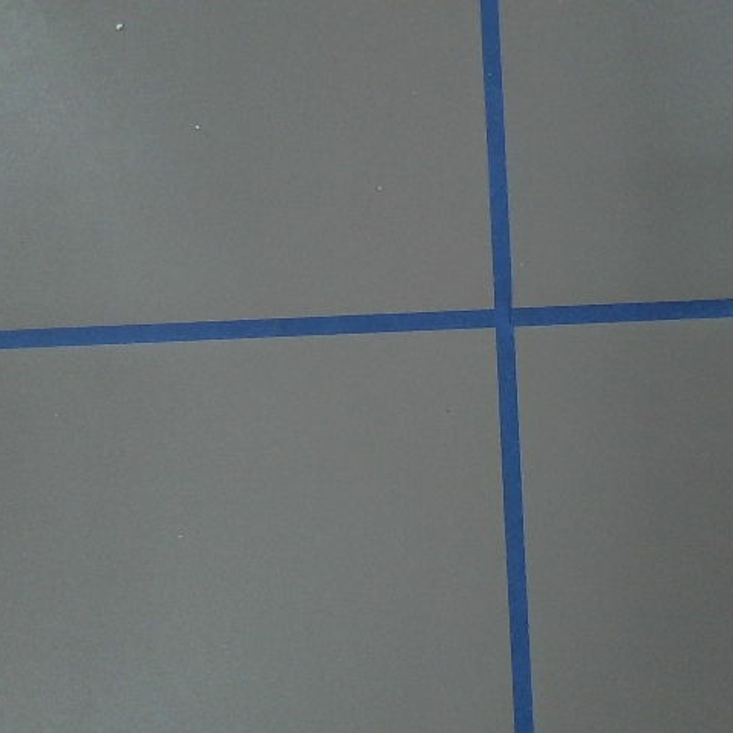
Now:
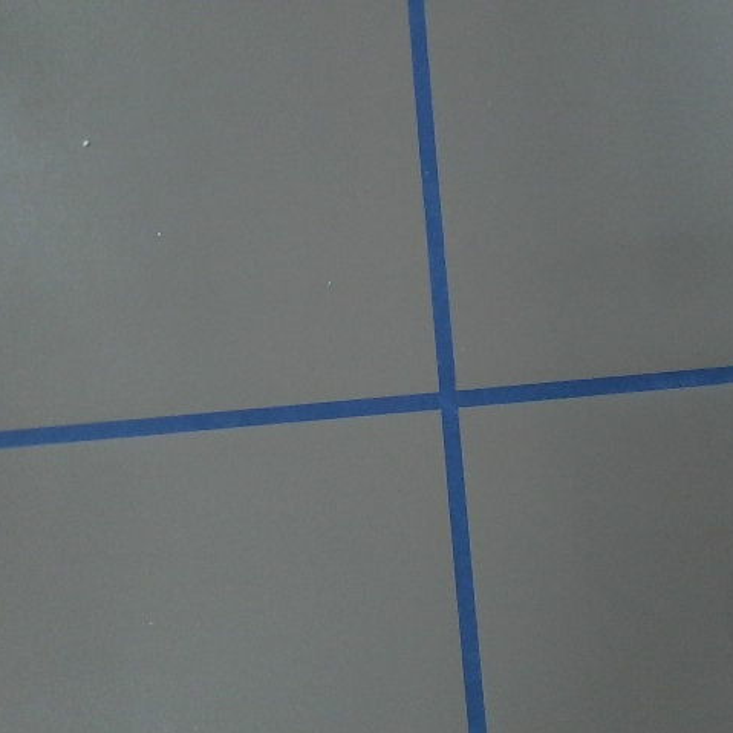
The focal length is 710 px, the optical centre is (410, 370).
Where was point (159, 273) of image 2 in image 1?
[199, 169]
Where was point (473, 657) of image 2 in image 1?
[519, 587]
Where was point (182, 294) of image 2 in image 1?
[223, 193]
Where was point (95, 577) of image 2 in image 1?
[124, 489]
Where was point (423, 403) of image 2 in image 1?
[475, 320]
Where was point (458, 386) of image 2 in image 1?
[515, 304]
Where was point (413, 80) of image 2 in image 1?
out of view
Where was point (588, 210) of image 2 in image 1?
[664, 119]
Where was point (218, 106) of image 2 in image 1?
out of view
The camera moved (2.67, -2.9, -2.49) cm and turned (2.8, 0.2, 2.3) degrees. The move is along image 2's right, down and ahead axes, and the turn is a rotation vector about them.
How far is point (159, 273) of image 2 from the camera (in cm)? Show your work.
In image 1: (199, 169)
Lens distortion: small
Corrected for the turn = (199, 169) rotated by (-2.8, -0.2, -2.3) degrees = (192, 214)
Disparity in y = 214 − 273 = -59 px
Pixels from centre = 214 − 370 = -156 px
Depth = (focal length × move down − pixels from centre × move ahead) / disparity = (710 × (-2.9) − (-156) × (-2.49)) / (-59) = (-2059 − 388.44) / (-59) = -2447.44 / (-59) = 41.5 cm
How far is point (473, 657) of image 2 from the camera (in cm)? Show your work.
In image 1: (519, 587)
Lens distortion: small
Corrected for the turn = (519, 587) rotated by (-2.8, -0.2, -2.3) degrees = (528, 621)
Disparity in x = 528 − 473 = 55 px
Pixels from centre = 528 − 410 = 118 px
Depth = (focal length × move right − pixels from centre × move ahead) / disparity = (710 × 2.67 − 118 × (-2.49)) / 55 = (1895.7 − (-293.82)) / 55 = 2189.52 / 55 = 39.8 cm
